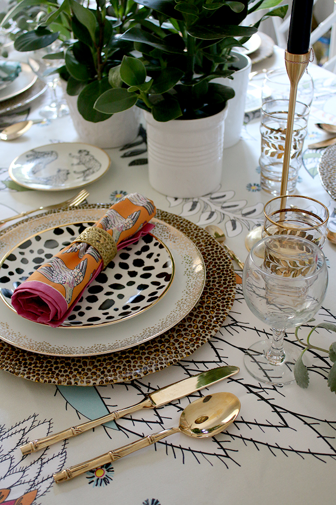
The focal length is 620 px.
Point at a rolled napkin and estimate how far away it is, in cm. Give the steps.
Pixel: (81, 261)
Edges: (23, 316), (151, 200)
Size in pixels = √((151 − 23)² + (316 − 200)²) = 173 px
Real size ≈ 19.3 cm
Distance from the camera = focal length × real size ÷ size in pixels = 620 × 19.3 ÷ 173 = 69.2 cm
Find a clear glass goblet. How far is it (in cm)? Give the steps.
Pixel: (281, 300)
Edges: (269, 383), (292, 235)
Size in pixels = √((292 − 269)² + (383 − 235)²) = 150 px
Real size ≈ 14.5 cm
Distance from the camera = focal length × real size ÷ size in pixels = 620 × 14.5 ÷ 150 = 59.9 cm
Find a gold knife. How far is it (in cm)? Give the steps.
Pixel: (146, 403)
Edges: (21, 451), (237, 368)
Size in pixels = √((237 − 21)² + (451 − 368)²) = 231 px
Real size ≈ 23.1 cm
Distance from the camera = focal length × real size ÷ size in pixels = 620 × 23.1 ÷ 231 = 62.0 cm
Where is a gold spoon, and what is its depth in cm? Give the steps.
Pixel: (189, 423)
Edges: (54, 479), (239, 402)
Size in pixels = √((239 − 54)² + (479 − 402)²) = 200 px
Real size ≈ 19.1 cm
Distance from the camera = focal length × real size ÷ size in pixels = 620 × 19.1 ÷ 200 = 59.2 cm
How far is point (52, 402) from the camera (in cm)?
62.7
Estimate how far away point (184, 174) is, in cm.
88.5
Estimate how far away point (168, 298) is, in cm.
70.1
